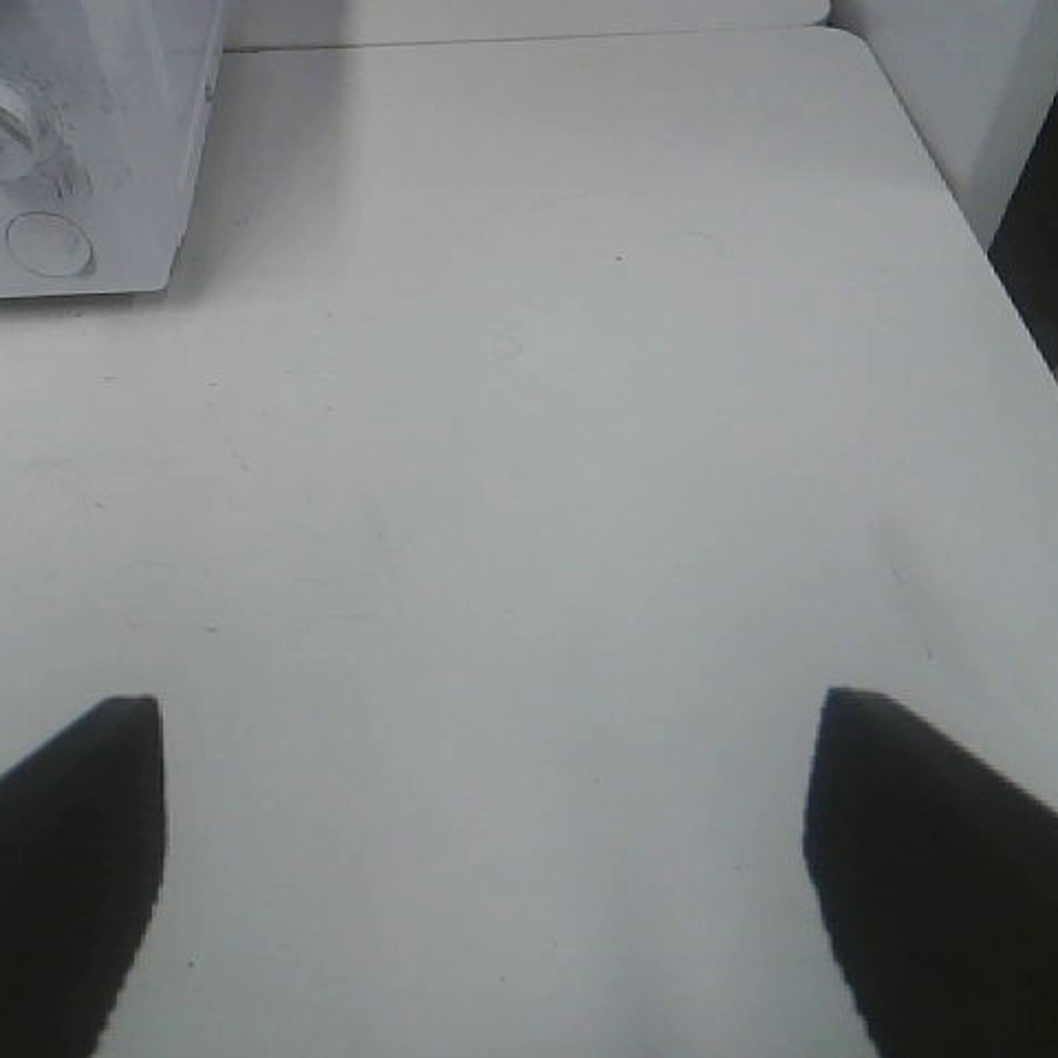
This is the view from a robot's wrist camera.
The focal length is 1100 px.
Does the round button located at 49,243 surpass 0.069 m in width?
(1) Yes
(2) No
(2)
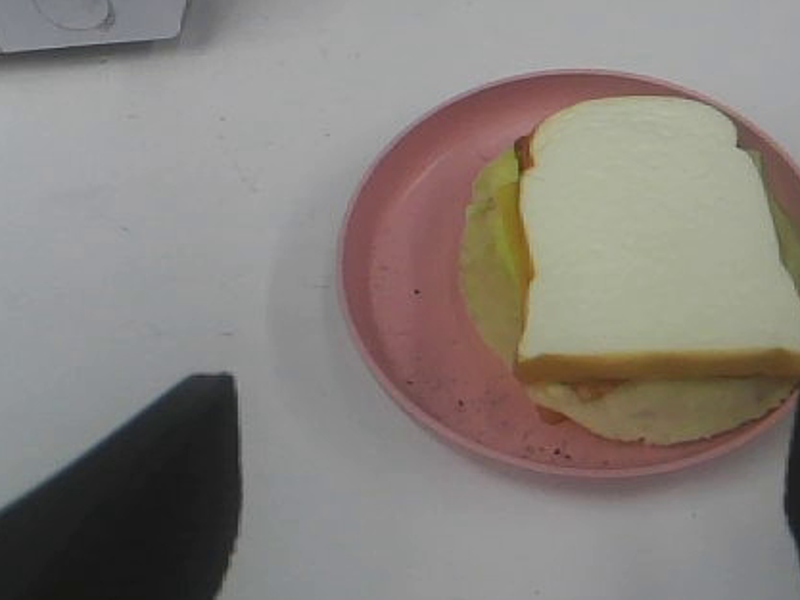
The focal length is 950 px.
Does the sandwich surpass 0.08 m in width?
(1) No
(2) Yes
(2)
